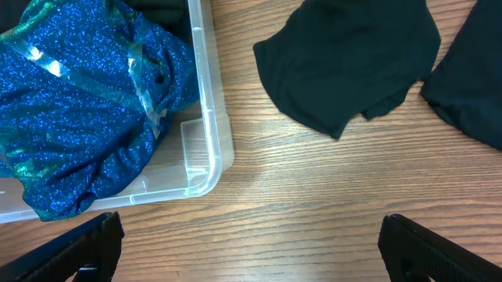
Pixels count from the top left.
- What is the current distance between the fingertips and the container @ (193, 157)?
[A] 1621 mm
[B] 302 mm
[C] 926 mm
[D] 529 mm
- B
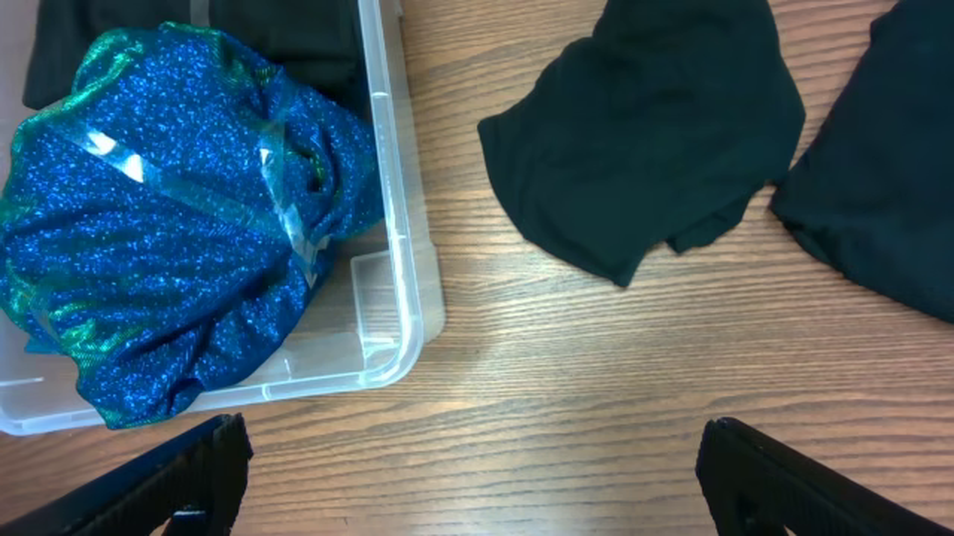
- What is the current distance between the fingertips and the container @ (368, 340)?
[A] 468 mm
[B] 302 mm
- B
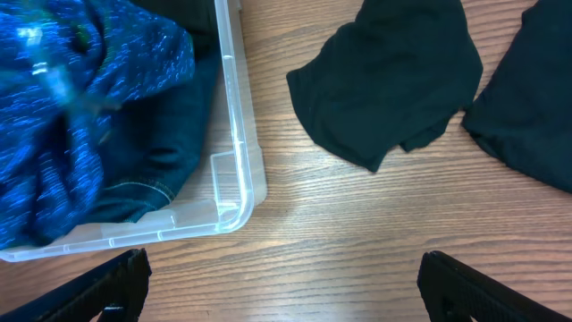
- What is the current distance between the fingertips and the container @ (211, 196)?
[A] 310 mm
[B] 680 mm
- A
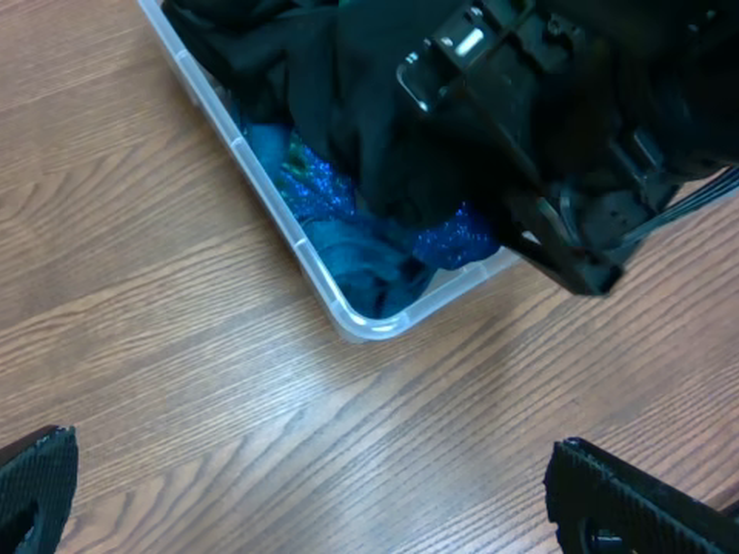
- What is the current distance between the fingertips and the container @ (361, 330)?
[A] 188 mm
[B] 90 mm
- A
